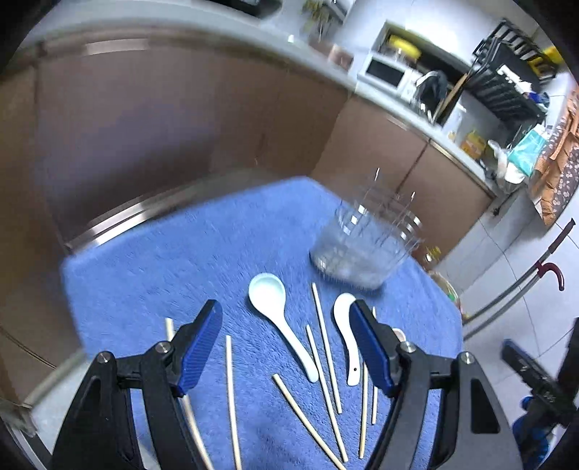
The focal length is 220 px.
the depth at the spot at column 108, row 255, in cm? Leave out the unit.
22.7

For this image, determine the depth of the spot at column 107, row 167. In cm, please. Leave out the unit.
25.0

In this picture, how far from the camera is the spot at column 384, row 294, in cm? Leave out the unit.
37.5

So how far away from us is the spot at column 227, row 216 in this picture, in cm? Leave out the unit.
36.9

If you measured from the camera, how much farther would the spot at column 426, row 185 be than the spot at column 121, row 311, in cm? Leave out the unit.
71.7

